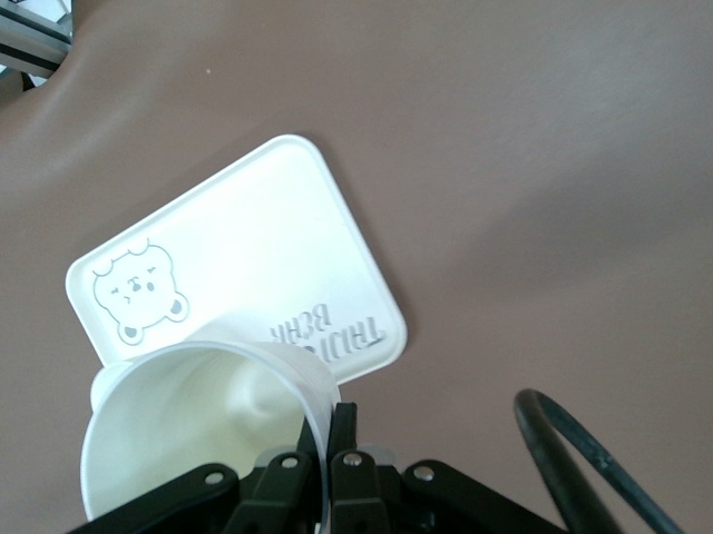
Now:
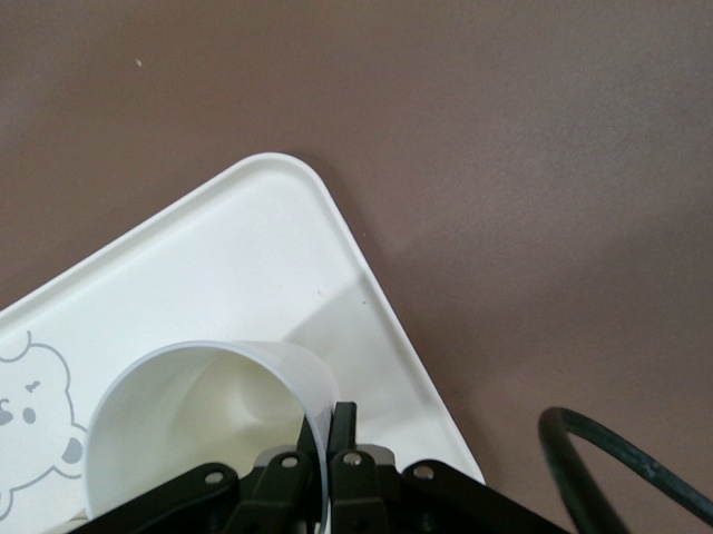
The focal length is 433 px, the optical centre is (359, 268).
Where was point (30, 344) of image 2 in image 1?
[149, 245]
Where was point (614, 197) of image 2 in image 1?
[490, 168]
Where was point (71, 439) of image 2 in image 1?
[175, 300]
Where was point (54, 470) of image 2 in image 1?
[166, 317]
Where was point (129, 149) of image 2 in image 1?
[204, 127]
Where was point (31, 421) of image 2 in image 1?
[152, 289]
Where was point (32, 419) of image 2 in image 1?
[152, 289]
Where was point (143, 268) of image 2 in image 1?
[214, 202]
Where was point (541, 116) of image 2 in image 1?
[451, 116]
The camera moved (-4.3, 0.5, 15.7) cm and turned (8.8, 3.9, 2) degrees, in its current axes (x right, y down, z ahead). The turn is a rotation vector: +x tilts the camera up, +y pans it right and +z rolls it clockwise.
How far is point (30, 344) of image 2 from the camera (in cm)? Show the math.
Match in image 1: (149, 245)
Lens distortion: small
Without the rotation = (149, 245) rotated by (-8.8, -3.9, -2) degrees = (111, 320)
Shift in x = 111 - 30 = 81 px
Pixels from centre = 111 - 359 = -248 px
Depth = (focal length * move right - pixels from centre * move ahead) / shift = (433 * (-4.3) - (-248) * 15.7) / 81 = (-1861.9 - (-3893.6)) / 81 = 2031.7 / 81 = 25.1 cm
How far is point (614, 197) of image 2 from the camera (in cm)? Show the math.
Match in image 1: (490, 168)
Lens distortion: small
Without the rotation = (490, 168) rotated by (-8.8, -3.9, -2) degrees = (453, 234)
Shift in x = 453 - 614 = -161 px
Pixels from centre = 453 - 359 = 94 px
Depth = (focal length * move right - pixels from centre * move ahead) / shift = (433 * (-4.3) - 94 * 15.7) / (-161) = (-1861.9 - 1475.8) / (-161) = -3337.7 / (-161) = 20.7 cm
